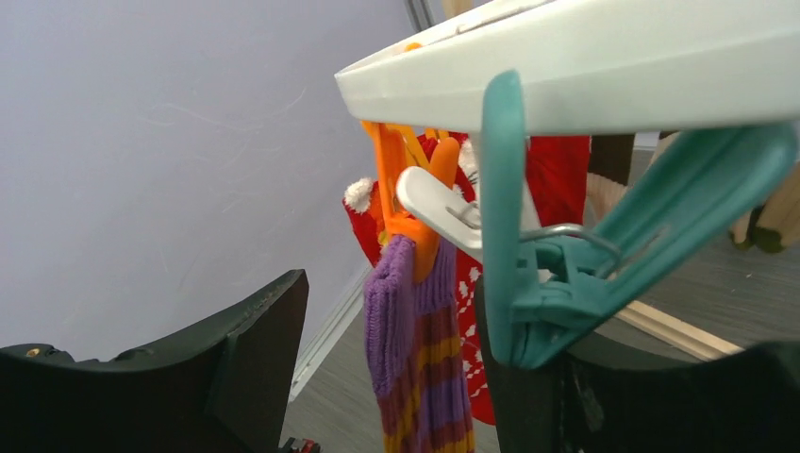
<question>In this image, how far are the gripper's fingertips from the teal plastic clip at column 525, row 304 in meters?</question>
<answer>0.082m</answer>
